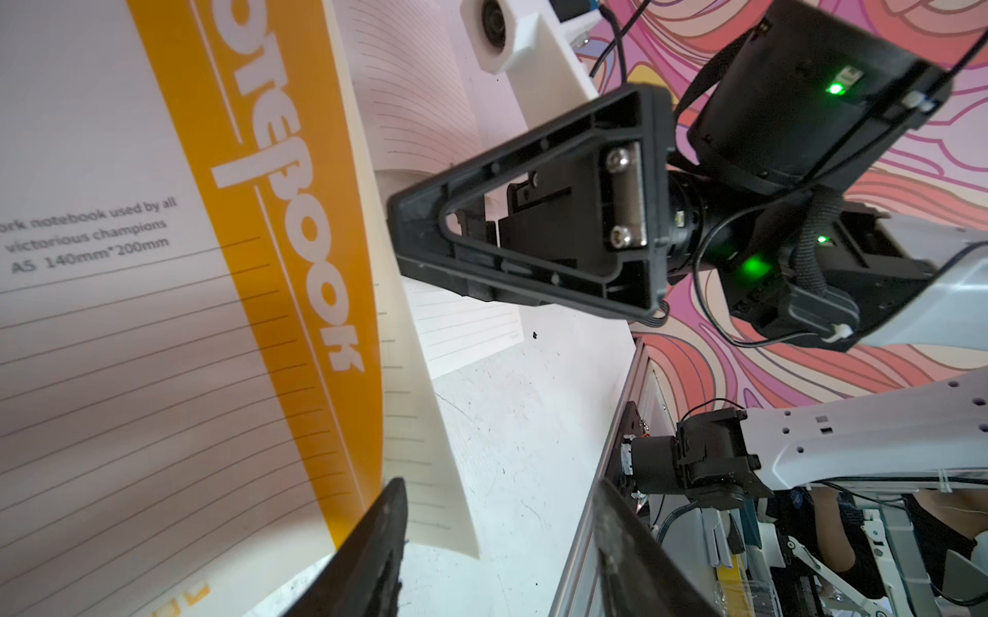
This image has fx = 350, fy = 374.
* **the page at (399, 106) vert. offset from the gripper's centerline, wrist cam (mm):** 95 up
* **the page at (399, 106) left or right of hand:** left
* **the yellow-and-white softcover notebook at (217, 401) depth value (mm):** 131
